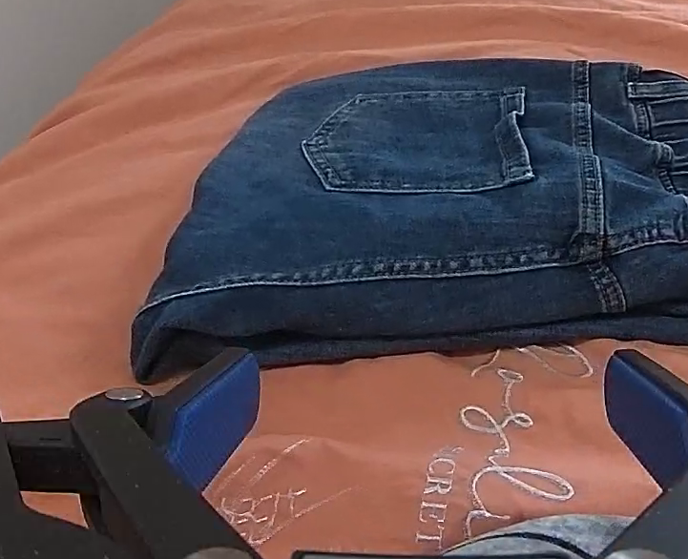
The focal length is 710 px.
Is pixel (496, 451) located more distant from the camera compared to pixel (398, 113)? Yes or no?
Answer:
no
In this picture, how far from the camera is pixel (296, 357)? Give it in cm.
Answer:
about 33.0 cm
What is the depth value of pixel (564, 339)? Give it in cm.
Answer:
about 31.9 cm
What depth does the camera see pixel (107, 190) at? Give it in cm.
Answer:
about 47.1 cm
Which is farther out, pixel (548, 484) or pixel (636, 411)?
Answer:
pixel (548, 484)
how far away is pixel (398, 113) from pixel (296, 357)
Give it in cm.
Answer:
about 18.3 cm
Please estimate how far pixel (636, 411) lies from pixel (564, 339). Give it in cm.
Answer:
about 20.4 cm
